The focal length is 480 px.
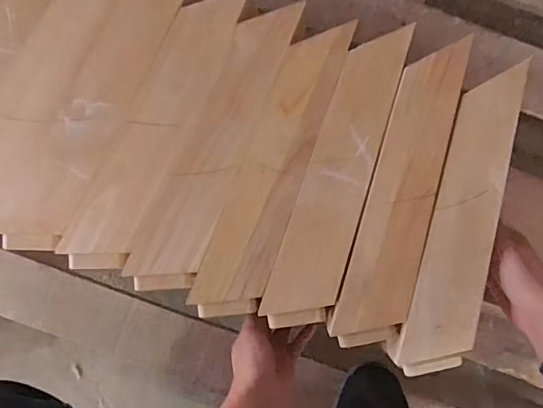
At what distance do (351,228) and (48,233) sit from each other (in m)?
0.281

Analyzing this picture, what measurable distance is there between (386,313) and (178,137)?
25.4 centimetres

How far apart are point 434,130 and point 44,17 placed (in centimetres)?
37.7

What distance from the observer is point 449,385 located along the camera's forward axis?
70.9 cm

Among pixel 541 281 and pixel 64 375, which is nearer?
pixel 541 281

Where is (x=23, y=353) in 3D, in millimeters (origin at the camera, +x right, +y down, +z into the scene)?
(-360, 216, 699)

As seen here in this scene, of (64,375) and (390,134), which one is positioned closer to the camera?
(390,134)

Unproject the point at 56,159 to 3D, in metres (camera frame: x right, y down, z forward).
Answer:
(-0.202, -0.042, 0.454)

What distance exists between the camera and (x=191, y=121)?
456mm

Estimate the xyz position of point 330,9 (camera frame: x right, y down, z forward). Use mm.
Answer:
(74, -242, 603)

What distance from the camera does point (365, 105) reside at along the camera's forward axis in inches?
17.84

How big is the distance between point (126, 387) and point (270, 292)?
14.36 inches

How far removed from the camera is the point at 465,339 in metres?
0.435

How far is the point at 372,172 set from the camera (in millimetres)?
449

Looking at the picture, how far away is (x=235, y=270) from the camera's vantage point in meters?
0.445

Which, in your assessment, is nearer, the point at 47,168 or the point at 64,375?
the point at 47,168

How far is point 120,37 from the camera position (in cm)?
45.9

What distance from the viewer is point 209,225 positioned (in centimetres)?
44.8

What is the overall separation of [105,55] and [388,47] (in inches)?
10.52

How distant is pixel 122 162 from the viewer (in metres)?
0.452

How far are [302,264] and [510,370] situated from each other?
0.315m
